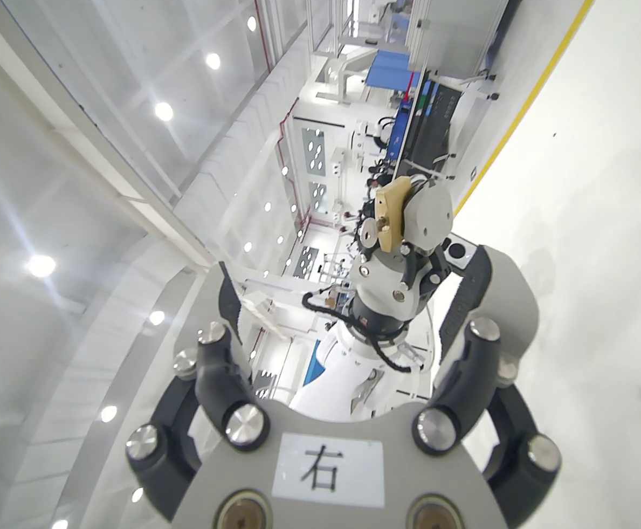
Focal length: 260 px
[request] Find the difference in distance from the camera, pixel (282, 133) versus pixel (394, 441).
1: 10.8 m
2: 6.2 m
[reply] 2: 6.2 m
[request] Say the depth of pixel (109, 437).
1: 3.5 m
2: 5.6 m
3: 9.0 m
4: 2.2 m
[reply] 1: 3.5 m
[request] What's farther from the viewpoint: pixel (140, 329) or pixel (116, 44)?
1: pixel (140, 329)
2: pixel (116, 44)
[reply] 1: pixel (140, 329)
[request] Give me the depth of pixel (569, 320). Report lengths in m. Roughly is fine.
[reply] 0.2 m.
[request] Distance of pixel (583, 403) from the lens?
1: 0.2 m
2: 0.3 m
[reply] 1: 0.2 m
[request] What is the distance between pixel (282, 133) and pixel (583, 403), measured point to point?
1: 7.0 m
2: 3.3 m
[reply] 1: 7.0 m
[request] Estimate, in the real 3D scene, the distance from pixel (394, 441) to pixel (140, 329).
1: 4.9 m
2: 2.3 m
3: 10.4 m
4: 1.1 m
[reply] 1: 4.9 m
